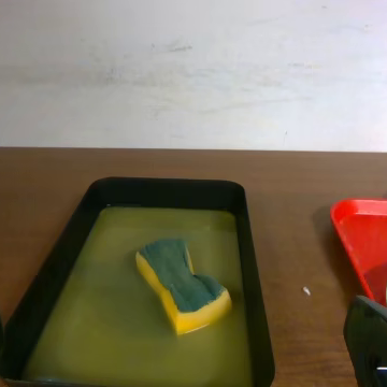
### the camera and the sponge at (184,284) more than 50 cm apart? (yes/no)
no

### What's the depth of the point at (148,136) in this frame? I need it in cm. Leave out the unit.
61.8

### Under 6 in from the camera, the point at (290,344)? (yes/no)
no

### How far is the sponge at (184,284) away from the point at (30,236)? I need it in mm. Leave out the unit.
207

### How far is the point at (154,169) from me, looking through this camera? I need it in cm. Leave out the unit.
55.8

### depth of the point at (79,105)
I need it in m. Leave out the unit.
0.591

